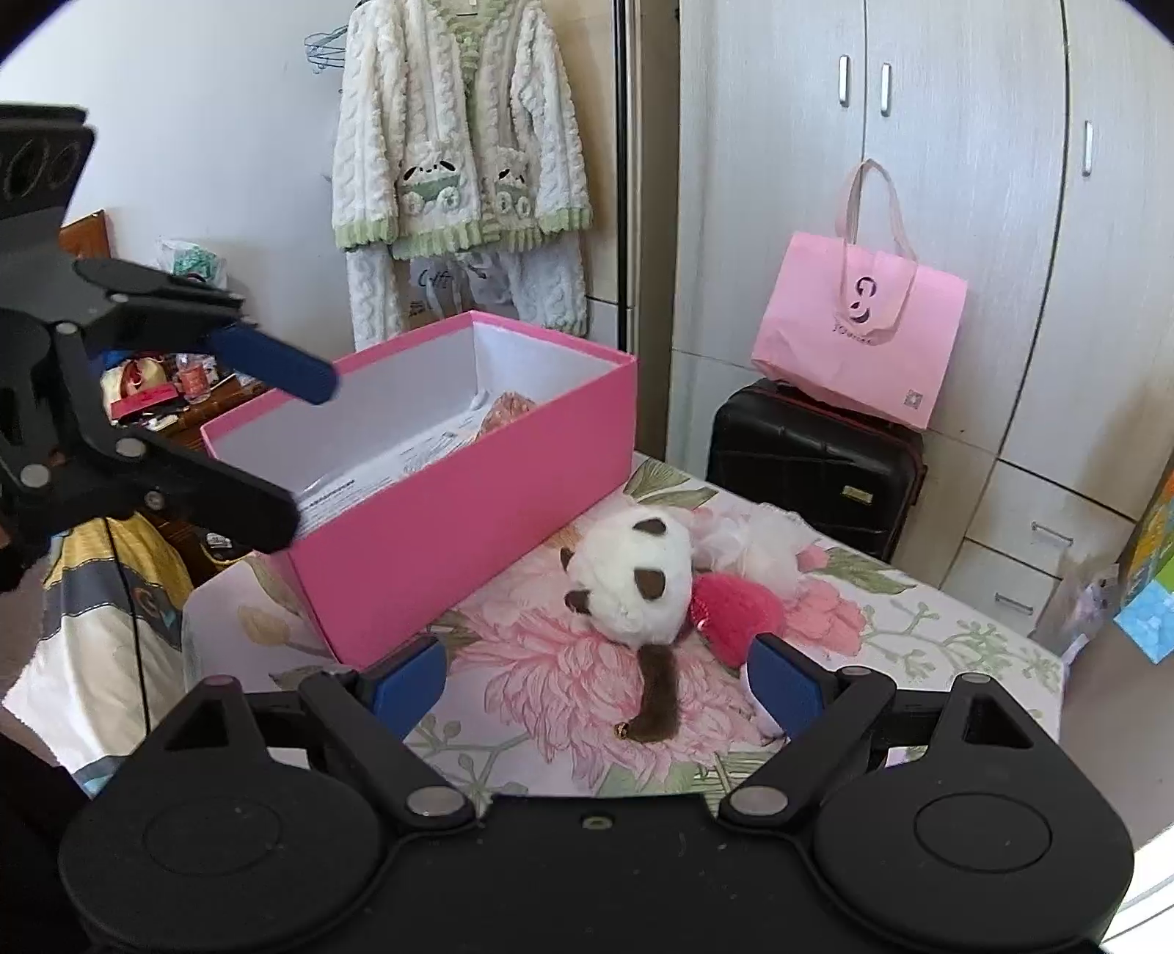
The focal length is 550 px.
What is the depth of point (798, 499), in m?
0.847
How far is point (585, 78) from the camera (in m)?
0.943
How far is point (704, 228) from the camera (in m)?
0.924
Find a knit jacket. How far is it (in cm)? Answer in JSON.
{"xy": [458, 147], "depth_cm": 85.1}
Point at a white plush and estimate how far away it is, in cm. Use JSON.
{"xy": [601, 571], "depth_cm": 30.3}
